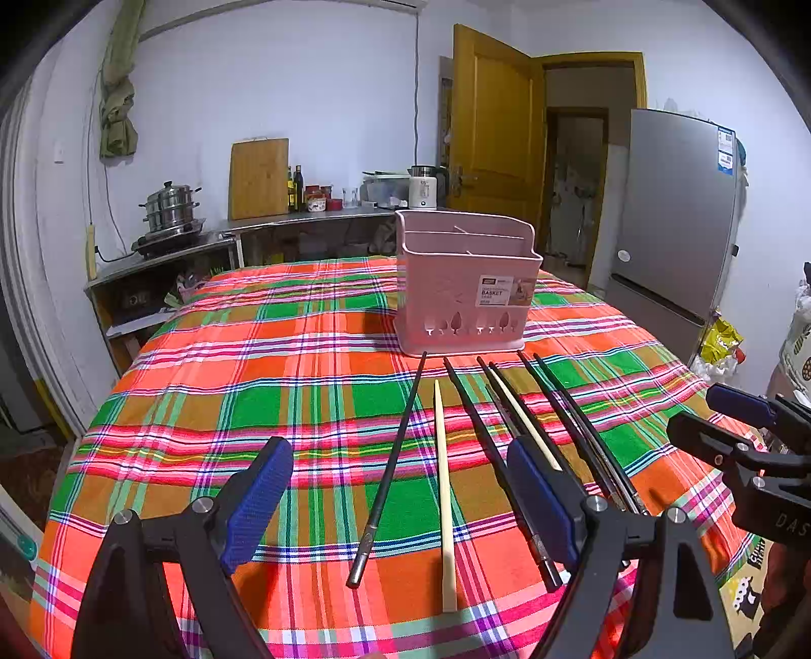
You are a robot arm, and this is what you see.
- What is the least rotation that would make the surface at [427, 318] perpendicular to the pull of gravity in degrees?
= 89
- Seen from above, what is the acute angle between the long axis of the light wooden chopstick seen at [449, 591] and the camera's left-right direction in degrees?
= 87
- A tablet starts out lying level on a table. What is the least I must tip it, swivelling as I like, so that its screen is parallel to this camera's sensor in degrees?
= 61
